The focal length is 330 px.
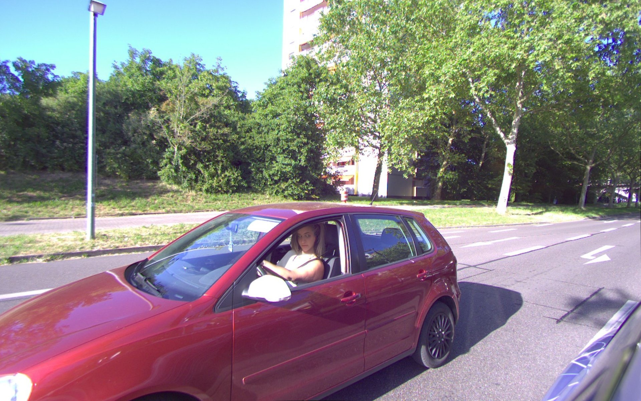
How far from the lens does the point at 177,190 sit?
18.6 meters

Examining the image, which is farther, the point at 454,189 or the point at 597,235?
the point at 454,189

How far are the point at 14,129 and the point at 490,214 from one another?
26.6m

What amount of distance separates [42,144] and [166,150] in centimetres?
589

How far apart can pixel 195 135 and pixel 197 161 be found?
5.85 feet

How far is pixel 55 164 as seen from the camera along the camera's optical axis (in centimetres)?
1768

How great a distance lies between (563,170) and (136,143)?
54453 millimetres

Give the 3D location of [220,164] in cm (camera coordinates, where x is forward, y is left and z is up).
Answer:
(2016, 584, 188)

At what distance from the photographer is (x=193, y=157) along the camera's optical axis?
1983 centimetres

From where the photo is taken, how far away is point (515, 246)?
1045 cm

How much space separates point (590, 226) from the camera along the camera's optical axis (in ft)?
58.7

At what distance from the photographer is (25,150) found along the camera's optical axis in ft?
54.1

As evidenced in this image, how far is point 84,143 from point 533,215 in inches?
1099

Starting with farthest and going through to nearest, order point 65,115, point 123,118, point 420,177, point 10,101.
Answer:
point 420,177, point 123,118, point 65,115, point 10,101

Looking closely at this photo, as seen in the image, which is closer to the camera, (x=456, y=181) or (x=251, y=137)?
(x=251, y=137)

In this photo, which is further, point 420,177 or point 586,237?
point 420,177

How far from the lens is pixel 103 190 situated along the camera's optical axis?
16.9 meters

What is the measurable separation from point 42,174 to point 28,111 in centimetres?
310

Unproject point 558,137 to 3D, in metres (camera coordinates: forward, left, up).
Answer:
(40.99, -29.95, 7.05)

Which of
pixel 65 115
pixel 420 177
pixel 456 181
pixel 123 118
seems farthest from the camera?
pixel 420 177

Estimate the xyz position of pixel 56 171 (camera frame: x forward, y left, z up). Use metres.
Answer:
(17.43, 13.68, 1.27)

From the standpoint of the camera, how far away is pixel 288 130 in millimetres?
23420

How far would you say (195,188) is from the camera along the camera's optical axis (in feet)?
63.6
